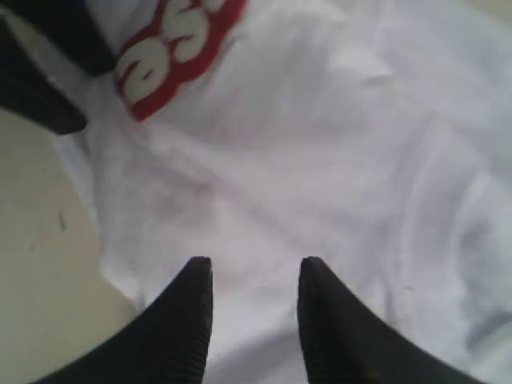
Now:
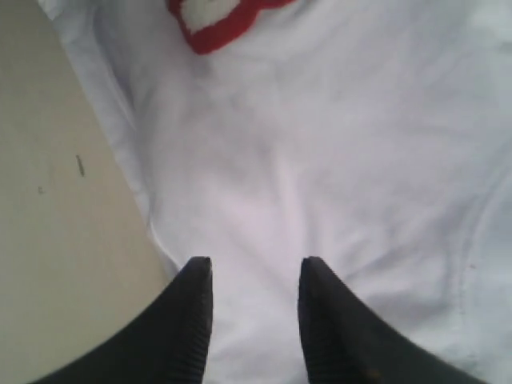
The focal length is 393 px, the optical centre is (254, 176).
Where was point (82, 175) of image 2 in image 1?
[63, 230]
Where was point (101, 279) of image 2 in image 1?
[77, 329]
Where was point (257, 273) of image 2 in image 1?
hidden
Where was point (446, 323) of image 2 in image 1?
hidden
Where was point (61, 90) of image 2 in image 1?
[43, 159]
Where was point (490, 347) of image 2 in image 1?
hidden
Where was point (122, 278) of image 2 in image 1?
[94, 325]
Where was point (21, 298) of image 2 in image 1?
[12, 353]
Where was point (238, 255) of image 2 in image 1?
hidden
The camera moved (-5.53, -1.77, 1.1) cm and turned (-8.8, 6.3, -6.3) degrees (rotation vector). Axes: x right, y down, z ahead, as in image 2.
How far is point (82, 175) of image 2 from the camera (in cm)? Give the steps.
In image 1: (63, 230)
Lens distortion: small
With the camera's turn undone = (63, 230) rotated by (8.8, -6.3, 6.3) degrees = (6, 146)
Shift in x = 6 − 82 = -76 px
Pixels from centre = 6 − 254 = -248 px
Depth = (focal length × move right − pixels from centre × move ahead) ÷ shift = (393 × (-5.53) − (-248) × 1.1) ÷ (-76) = (-2173.29 − (-272.8)) ÷ (-76) = -1900.49 ÷ (-76) = 25.0 cm
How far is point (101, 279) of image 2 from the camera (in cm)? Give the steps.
In image 1: (77, 329)
Lens distortion: small
With the camera's turn undone = (77, 329) rotated by (8.8, -6.3, 6.3) degrees = (18, 247)
Shift in x = 18 − 101 = -83 px
Pixels from centre = 18 − 254 = -236 px
Depth = (focal length × move right − pixels from centre × move ahead) ÷ shift = (393 × (-5.53) − (-236) × 1.1) ÷ (-83) = (-2173.29 − (-259.6)) ÷ (-83) = -1913.69 ÷ (-83) = 23.1 cm
